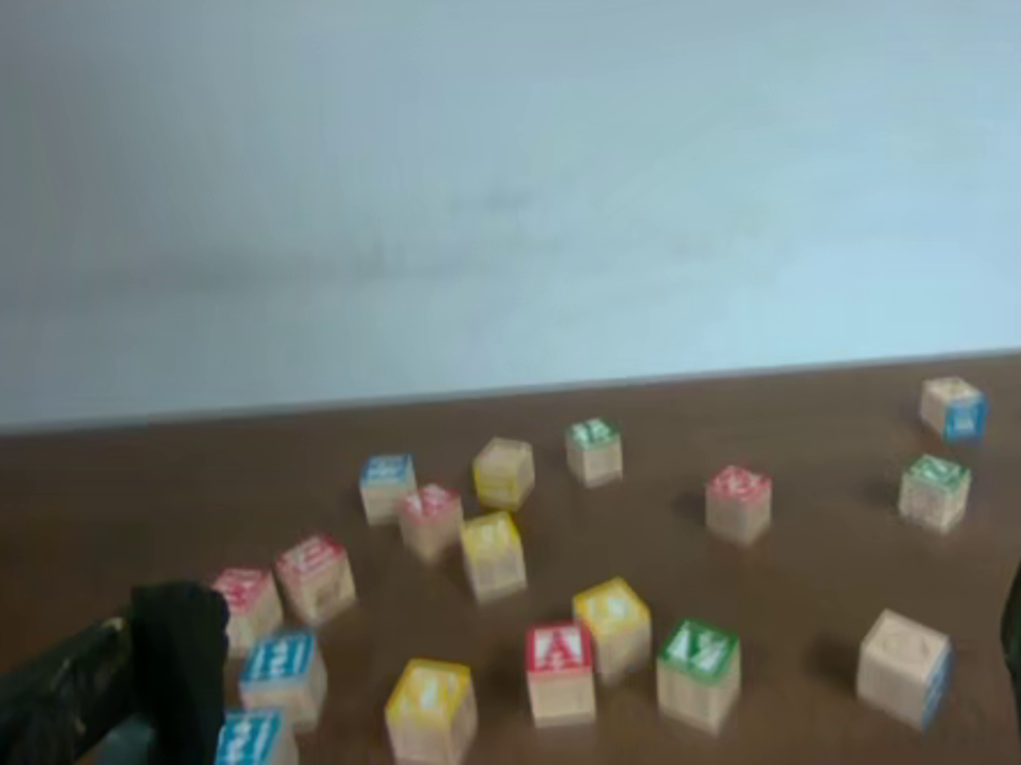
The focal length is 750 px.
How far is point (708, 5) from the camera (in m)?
0.551
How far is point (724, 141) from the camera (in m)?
0.593
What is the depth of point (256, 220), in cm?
60.5
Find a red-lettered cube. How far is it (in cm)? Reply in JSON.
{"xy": [561, 657], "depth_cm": 35.0}
